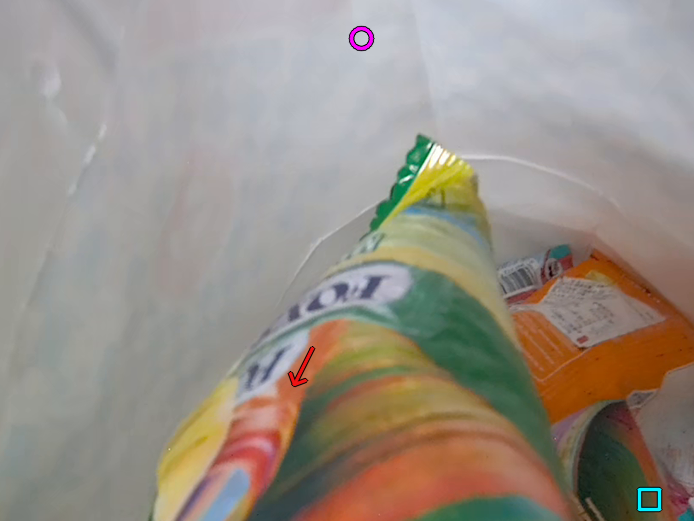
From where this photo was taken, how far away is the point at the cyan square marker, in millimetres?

Around 197 millimeters.

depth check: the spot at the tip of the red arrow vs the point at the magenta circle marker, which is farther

Probably the point at the magenta circle marker.

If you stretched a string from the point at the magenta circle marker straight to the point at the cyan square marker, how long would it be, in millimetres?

171 millimeters or so.

